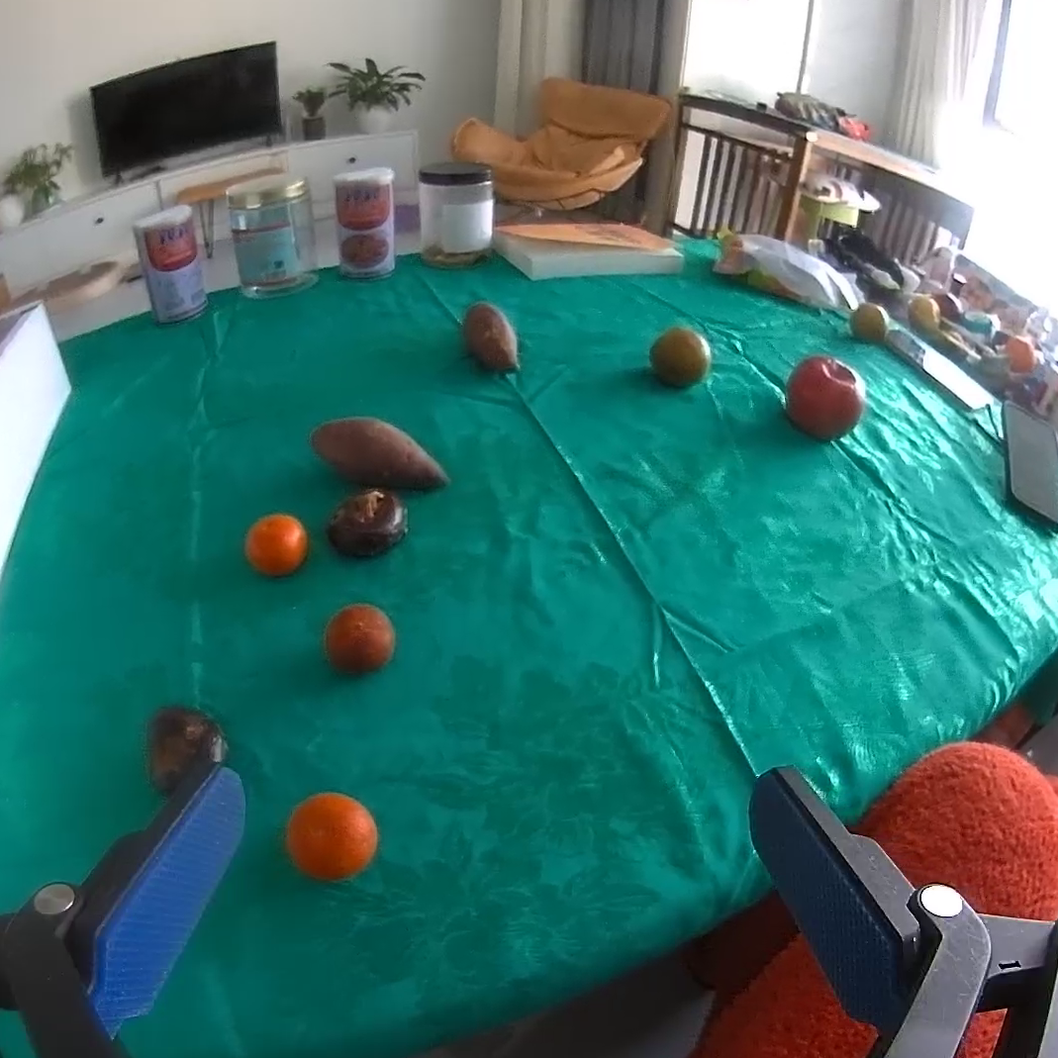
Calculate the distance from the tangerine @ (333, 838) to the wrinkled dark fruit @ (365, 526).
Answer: around 17.0 centimeters
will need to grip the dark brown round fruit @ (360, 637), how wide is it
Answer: around 3.3 centimeters
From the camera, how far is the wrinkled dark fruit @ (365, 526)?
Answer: around 32.1 centimeters
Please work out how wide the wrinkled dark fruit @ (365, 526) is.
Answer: around 4.5 centimeters
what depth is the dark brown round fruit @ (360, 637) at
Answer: around 26.9 centimeters
